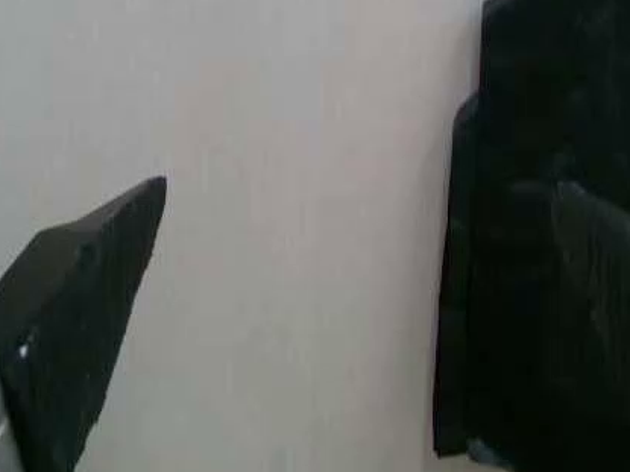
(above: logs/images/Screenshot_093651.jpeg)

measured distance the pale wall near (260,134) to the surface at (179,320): 17 centimetres.
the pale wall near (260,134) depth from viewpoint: 44 centimetres.
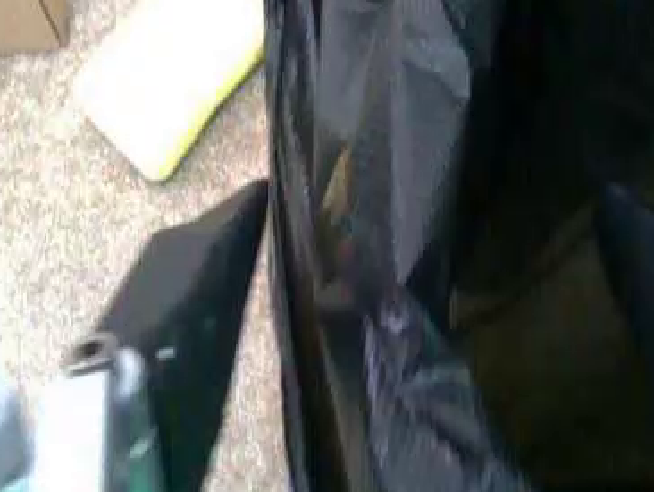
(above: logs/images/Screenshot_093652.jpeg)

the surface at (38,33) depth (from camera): 37 centimetres.
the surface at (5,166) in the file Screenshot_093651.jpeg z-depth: 45 centimetres.
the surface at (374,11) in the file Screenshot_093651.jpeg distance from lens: 41 centimetres.
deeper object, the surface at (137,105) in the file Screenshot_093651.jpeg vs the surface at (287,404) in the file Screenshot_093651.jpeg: The surface at (287,404) in the file Screenshot_093651.jpeg.
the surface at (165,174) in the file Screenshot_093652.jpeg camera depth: 37 centimetres.
